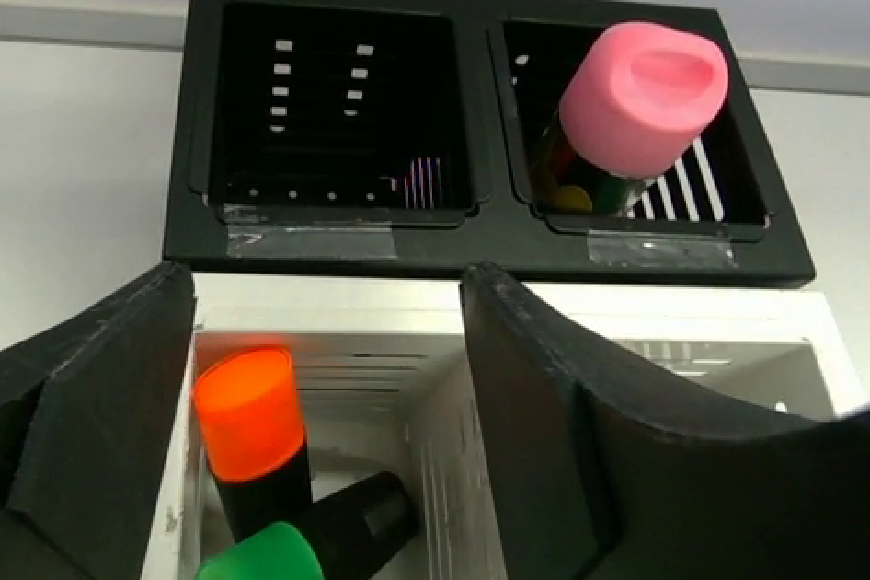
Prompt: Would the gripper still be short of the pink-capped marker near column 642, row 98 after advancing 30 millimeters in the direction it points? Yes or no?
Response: Yes.

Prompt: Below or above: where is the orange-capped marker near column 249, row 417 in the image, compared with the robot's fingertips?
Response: Below.

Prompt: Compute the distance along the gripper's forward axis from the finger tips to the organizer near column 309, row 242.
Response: About 3 centimeters.

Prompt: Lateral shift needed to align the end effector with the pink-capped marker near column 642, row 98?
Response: 9 centimeters to the right.

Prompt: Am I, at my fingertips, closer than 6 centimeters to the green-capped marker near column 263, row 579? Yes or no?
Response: No.

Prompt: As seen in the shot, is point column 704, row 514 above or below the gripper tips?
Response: Below.

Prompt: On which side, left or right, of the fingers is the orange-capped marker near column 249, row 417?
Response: Left.

